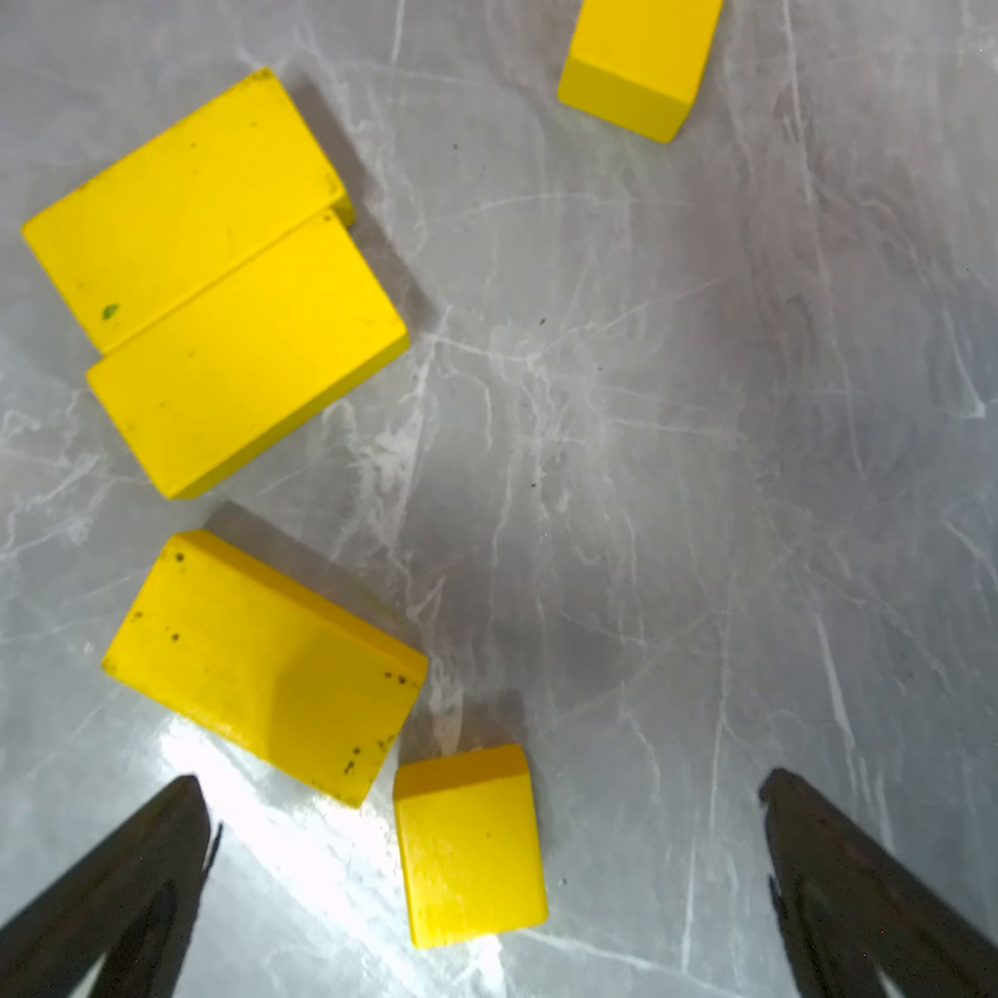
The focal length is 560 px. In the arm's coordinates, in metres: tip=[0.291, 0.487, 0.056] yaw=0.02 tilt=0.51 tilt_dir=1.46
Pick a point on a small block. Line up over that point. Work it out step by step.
Small block: at (473, 851)
Where the gripper would land: (479, 721)
Offset right in the picture ≈ -0.001 m
Offset up in the picture ≈ -0.021 m
Picture right, in the arm's axes = (cos(yaw), sin(yaw)) = (cos(0.02), sin(0.02)) = (1.000, 0.020)
Picture up, in the arm's axes = (-sin(yaw), cos(yaw)) = (-0.020, 1.000)
Move = offset right × picture right + offset up × picture up = -0.001 × (1.000, 0.020) + (-0.021) × (-0.020, 1.000) = (-0.001, -0.021) m
New position = tip + move = (0.291, 0.487) + (-0.001, -0.021) = (0.290, 0.466) m
Length of the move = √((-0.001)² + (-0.021)²) = 0.021 m
Lined up before moving (within 0.02 m)? 0.021 ≥ 0.02, so no
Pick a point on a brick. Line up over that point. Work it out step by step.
Brick: at (264, 665)
Where the gripper would land: (479, 721)
Offset right in the picture ≈ -0.045 m
Offset up in the picture ≈ 0.017 m
Picture right, in the arm's axes = (cos(yaw), sin(yaw)) = (cos(0.02), sin(0.02)) = (1.000, 0.020)
Picture up, in the arm's axes = (-sin(yaw), cos(yaw)) = (-0.020, 1.000)
Move = offset right × picture right + offset up × picture up = -0.045 × (1.000, 0.020) + 0.017 × (-0.020, 1.000) = (-0.045, 0.016) m
New position = tip + move = (0.291, 0.487) + (-0.045, 0.016) = (0.246, 0.503) m
Length of the move = √((-0.045)² + 0.016²) = 0.048 m
Lined up before moving (within 0.02 m)? 0.048 ≥ 0.02, so no
